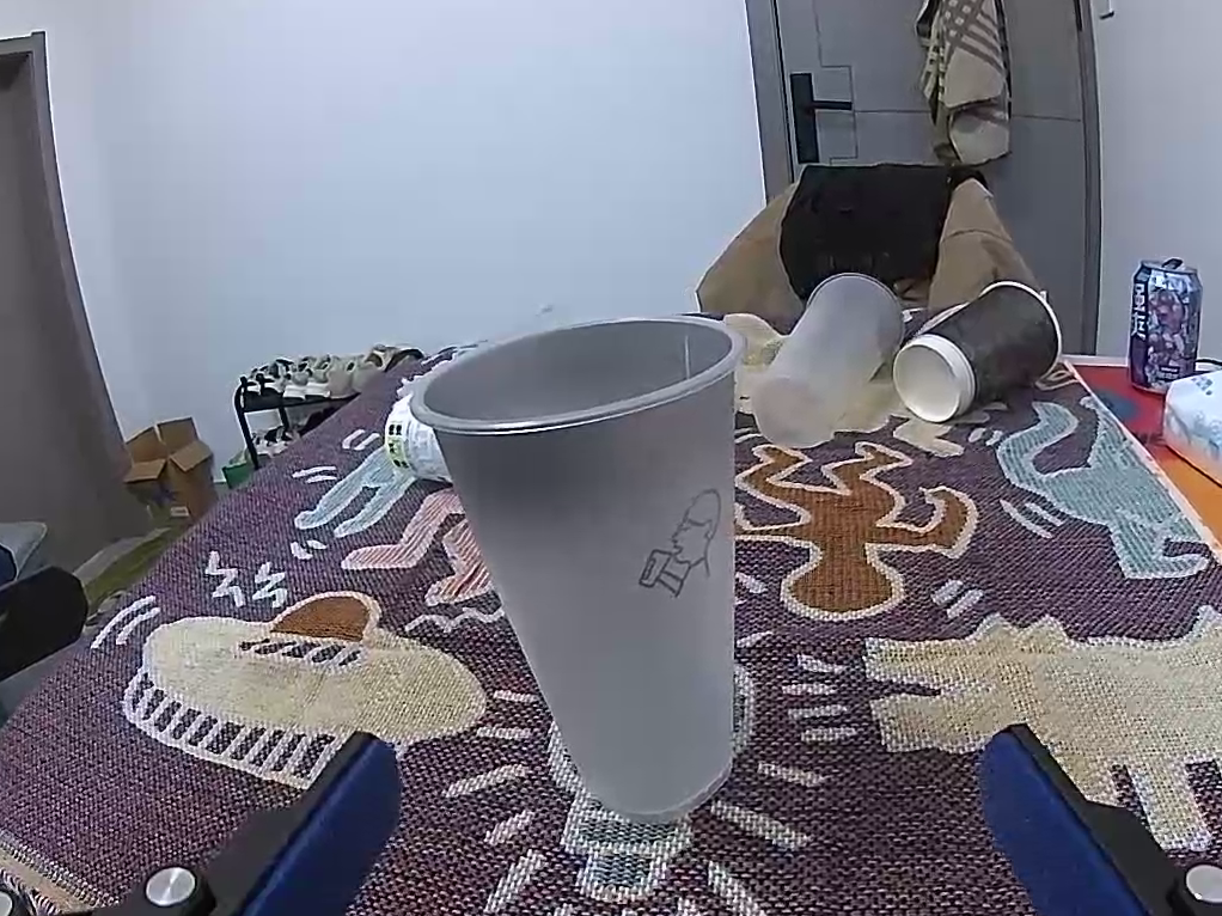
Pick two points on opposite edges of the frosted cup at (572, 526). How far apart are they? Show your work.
Real span ≈ 13.7 cm
Edges: (568, 754), (577, 325)
Apparent span = √((577 − 568)² + (754 − 325)²) = 429 px
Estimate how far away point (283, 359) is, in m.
2.148
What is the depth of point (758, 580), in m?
0.362
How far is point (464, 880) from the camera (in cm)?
21.8
